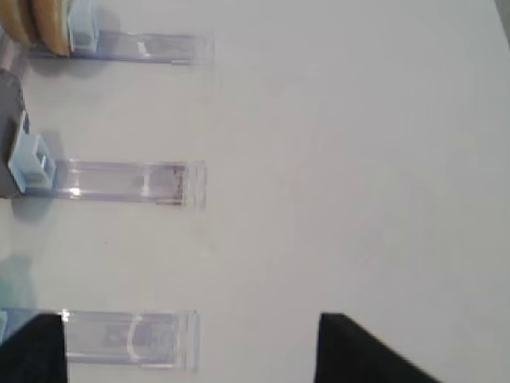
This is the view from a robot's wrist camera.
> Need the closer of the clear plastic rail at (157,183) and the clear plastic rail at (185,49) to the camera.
clear plastic rail at (157,183)
